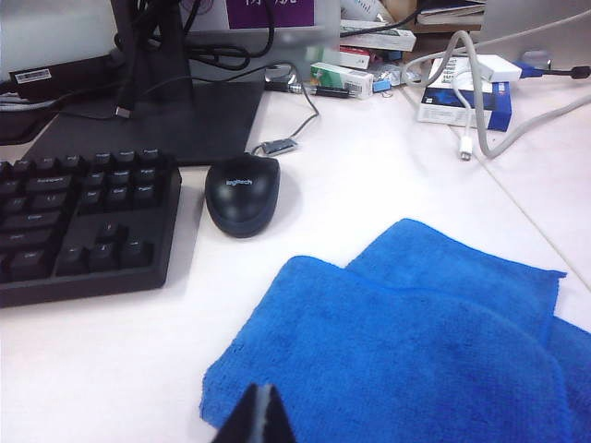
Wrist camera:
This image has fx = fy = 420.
From where this photo was taken, how far away is the black mouse at pixel (241, 184)? A rough figure will do. 33 centimetres
Is the blue rag at pixel (370, 362) found on the right side of the jaws from the camera's view? Yes or no? Yes
Along the gripper's forward direction, how far do the fingertips have left to the blue rag at pixel (370, 362)? A rough figure will do. 9 centimetres
